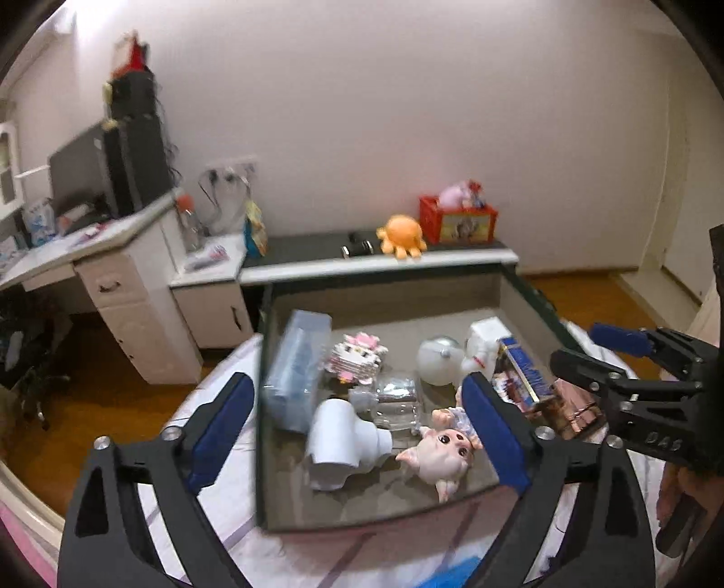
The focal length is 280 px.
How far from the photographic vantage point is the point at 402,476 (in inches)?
6.69

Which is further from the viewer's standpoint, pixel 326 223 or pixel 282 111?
pixel 326 223

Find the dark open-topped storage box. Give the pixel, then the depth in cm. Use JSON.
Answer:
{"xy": [528, 289], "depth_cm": 26.1}

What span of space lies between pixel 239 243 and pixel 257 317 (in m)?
0.33

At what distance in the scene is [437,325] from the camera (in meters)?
0.30

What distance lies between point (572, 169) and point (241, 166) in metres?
1.85

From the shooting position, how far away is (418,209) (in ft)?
4.18

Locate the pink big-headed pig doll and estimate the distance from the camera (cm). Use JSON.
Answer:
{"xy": [445, 455], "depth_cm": 15.2}

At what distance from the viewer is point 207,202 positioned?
3.564ft

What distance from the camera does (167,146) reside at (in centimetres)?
88.5

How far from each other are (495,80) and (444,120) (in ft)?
1.26

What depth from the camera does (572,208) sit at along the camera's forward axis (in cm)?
135.5

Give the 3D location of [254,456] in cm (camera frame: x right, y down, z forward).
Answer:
(-6.0, 9.6, 14.0)

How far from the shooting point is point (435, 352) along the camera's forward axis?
0.21 m

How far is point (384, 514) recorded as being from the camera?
0.15 m

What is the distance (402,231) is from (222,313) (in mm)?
769

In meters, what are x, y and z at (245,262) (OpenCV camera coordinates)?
(-0.442, -0.143, 1.063)

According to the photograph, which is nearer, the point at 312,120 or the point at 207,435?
the point at 207,435

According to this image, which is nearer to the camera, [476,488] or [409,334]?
[476,488]
